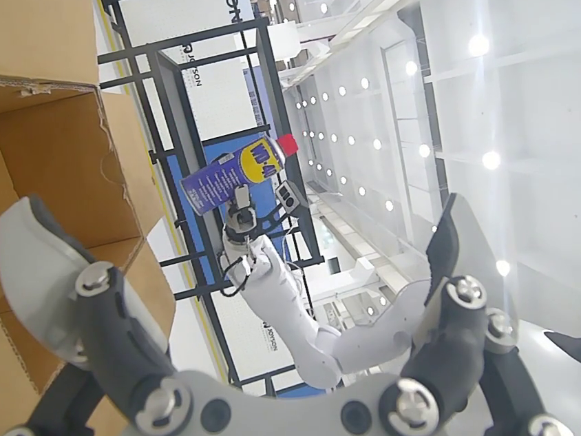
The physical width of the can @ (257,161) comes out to 2 inches.
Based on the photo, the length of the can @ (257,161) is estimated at 8 inches.
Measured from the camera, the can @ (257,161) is 20 inches away.
